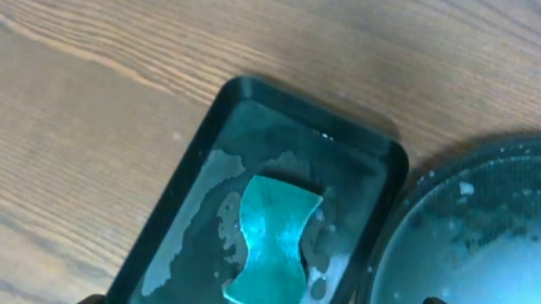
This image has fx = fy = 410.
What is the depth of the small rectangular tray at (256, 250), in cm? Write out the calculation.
Real size ≈ 19.8 cm
Opposite edges: (156, 205), (352, 294)
Size in the image = √((352 − 156)² + (294 − 205)²) = 215 px
Distance from the camera = focal length × real size / size in the image = 410 × 19.8 / 215 = 37.8 cm
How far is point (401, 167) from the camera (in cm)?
38.0
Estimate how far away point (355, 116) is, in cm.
41.5
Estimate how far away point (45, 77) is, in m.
0.443
